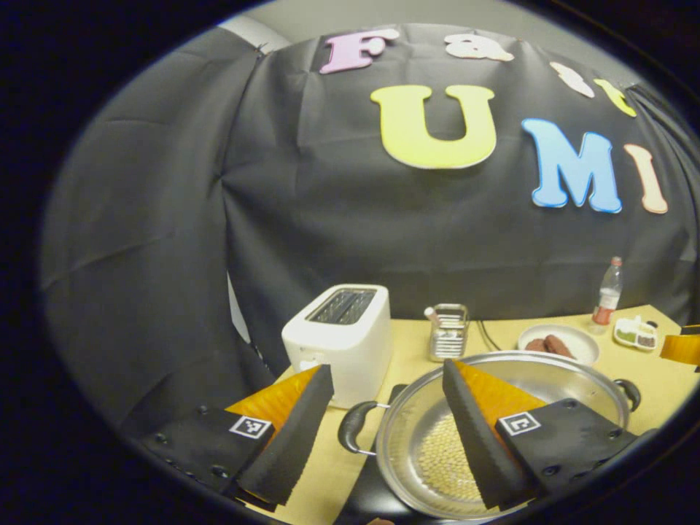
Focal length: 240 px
**At what distance from the camera does the steel pot at <542, 380> appear?**
Roughly 156 mm.

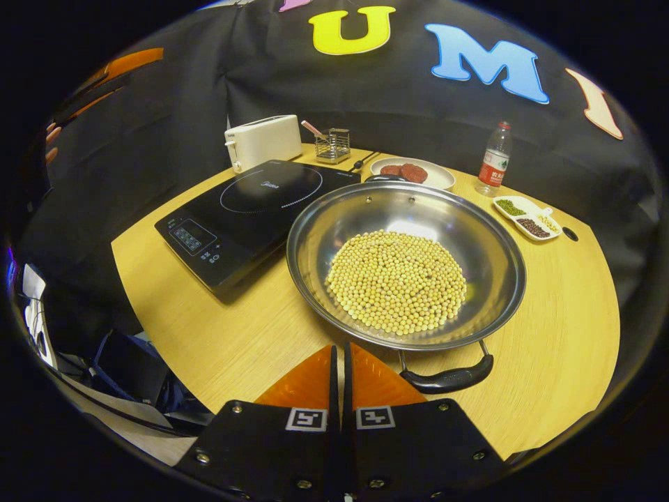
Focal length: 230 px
**At what distance from the camera does the pot at <406, 261> appear?**
Roughly 279 mm.

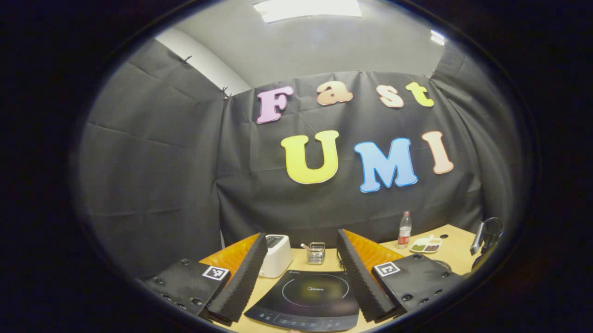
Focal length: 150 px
**At what distance from the camera does pixel <416, 188> appear?**
Roughly 662 mm.

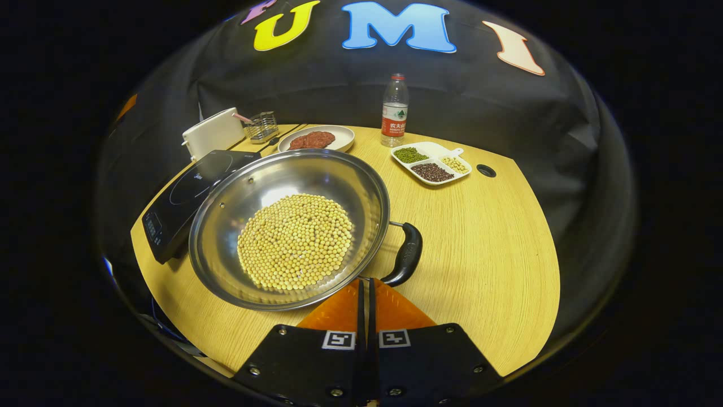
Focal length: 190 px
**At what distance from the camera does pixel <247, 150> appear?**
Roughly 492 mm.

